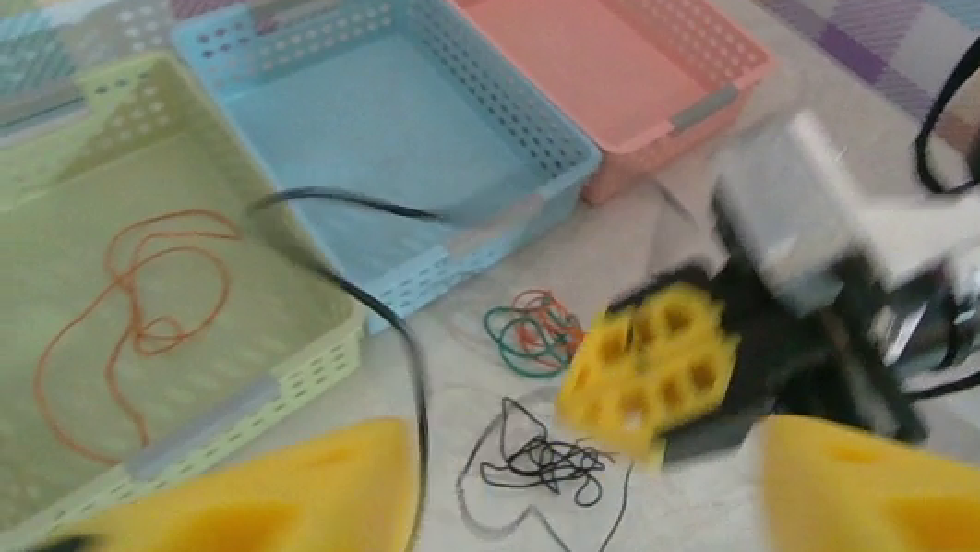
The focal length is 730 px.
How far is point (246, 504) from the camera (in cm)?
7.0
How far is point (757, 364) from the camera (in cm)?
22.0
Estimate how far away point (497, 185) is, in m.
0.611
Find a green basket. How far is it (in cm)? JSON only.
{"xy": [205, 418], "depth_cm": 38.4}
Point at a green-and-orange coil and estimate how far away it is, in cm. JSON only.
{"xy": [532, 331], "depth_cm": 53.5}
